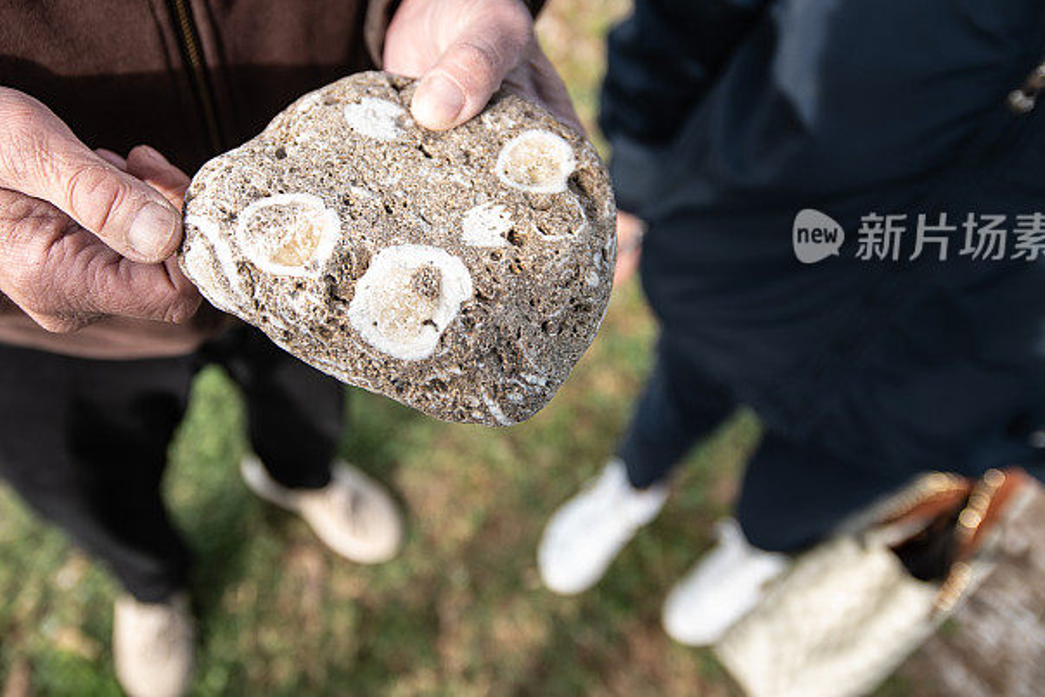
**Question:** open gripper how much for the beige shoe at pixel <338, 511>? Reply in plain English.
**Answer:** About 9.4 centimetres across.

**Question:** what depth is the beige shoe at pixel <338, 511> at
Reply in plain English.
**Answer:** Looks like 108.4 centimetres.

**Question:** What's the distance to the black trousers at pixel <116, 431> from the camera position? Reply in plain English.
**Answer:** The black trousers at pixel <116, 431> sits about 77.6 centimetres away.

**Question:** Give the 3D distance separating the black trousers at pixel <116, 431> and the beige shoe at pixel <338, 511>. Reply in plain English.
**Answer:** I get 37.1 centimetres.

